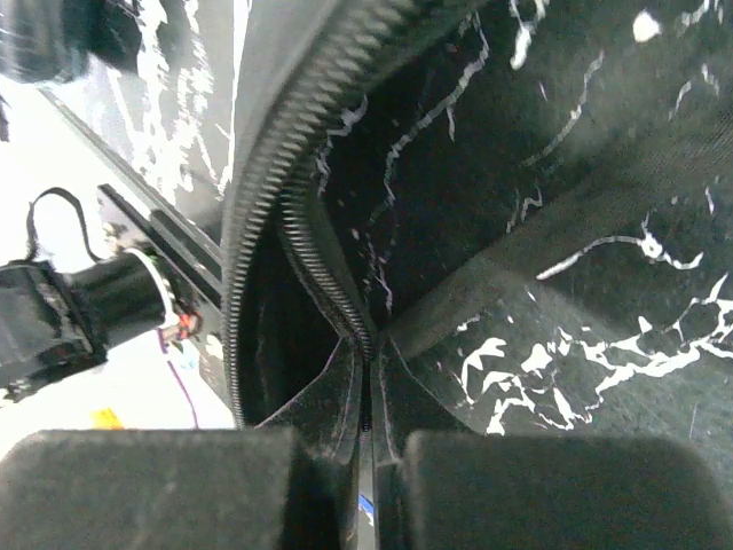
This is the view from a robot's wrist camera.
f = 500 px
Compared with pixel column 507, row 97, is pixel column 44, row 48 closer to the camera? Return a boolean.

False

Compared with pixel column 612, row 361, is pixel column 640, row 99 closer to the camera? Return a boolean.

True

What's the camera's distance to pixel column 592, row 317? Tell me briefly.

The range from the camera to pixel column 592, row 317 is 161 millimeters.

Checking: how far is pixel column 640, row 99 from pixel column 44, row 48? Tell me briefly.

The estimated distance from pixel column 44, row 48 to pixel column 640, row 99 is 317 millimeters.

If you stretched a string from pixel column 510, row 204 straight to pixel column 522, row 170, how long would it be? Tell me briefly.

Pixel column 522, row 170 lies at a distance from pixel column 510, row 204 of about 13 millimeters.

